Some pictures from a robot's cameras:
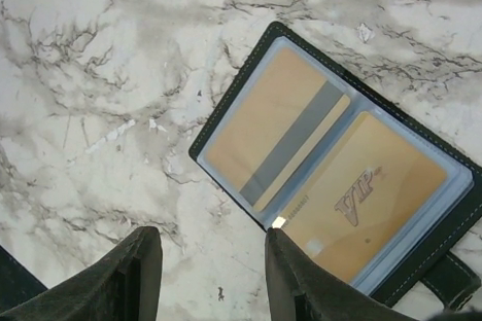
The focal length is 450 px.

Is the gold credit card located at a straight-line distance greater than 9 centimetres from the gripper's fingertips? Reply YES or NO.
YES
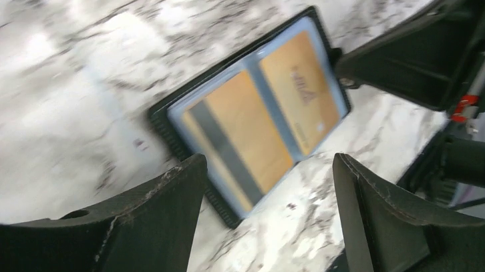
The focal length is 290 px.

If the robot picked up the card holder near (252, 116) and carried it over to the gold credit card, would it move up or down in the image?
up
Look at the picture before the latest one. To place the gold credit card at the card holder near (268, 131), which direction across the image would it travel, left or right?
left
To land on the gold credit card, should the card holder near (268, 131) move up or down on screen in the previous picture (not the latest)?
down
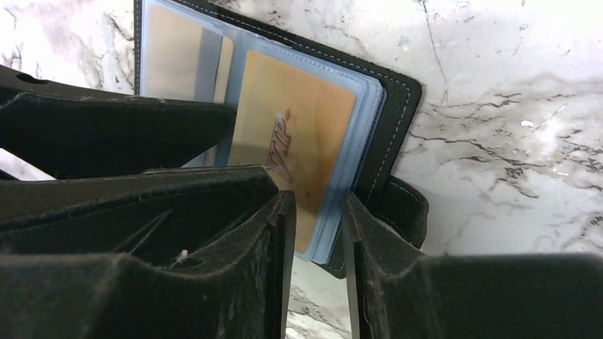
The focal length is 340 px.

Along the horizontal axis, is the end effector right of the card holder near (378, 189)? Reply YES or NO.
NO
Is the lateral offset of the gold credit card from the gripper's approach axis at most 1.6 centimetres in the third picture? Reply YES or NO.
NO
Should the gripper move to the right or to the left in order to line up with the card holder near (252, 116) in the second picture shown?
left
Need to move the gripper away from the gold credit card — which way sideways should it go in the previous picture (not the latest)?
left
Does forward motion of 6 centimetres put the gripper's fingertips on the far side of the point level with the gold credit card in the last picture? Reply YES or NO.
YES
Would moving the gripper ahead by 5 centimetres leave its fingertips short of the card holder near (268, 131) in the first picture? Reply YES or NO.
YES
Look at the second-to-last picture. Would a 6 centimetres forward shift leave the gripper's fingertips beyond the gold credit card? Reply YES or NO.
NO
